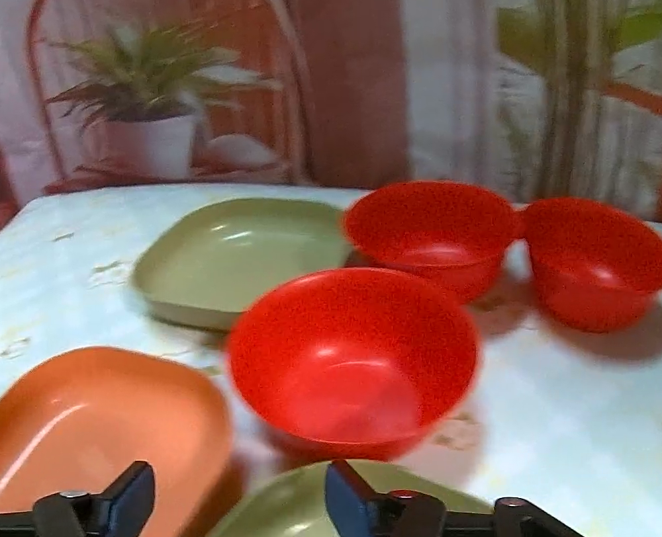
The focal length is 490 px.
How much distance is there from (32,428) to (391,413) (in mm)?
207

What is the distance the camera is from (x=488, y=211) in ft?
1.120

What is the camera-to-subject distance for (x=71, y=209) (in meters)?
0.538

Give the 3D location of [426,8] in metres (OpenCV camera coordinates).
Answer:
(0.106, -0.268, 0.449)

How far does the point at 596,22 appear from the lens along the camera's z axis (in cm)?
39.2

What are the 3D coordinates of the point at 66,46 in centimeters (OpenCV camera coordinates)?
(-34.4, -32.7, 56.6)

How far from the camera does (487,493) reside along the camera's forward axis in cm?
20.7

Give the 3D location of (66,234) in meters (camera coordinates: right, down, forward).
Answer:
(-0.282, -0.045, 0.480)

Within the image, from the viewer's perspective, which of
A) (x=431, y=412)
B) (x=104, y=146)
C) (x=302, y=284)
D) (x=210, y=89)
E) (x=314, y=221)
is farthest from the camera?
(x=104, y=146)

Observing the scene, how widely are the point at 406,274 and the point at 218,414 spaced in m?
0.125

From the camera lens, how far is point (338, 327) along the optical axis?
0.913 ft

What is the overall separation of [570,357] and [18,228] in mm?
590

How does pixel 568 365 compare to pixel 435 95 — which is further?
pixel 435 95

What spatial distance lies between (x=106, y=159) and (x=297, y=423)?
58.0cm

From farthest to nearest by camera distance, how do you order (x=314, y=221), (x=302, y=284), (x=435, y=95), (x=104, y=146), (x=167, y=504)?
(x=104, y=146) > (x=435, y=95) > (x=314, y=221) > (x=302, y=284) > (x=167, y=504)

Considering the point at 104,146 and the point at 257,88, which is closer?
the point at 257,88

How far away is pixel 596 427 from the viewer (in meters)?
0.232

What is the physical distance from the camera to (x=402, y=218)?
0.364 m

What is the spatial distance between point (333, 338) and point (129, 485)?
0.192m

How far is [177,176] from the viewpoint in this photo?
64.9 cm

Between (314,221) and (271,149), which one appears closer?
(314,221)

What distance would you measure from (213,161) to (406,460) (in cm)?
49.8

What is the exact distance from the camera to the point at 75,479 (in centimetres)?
21.7
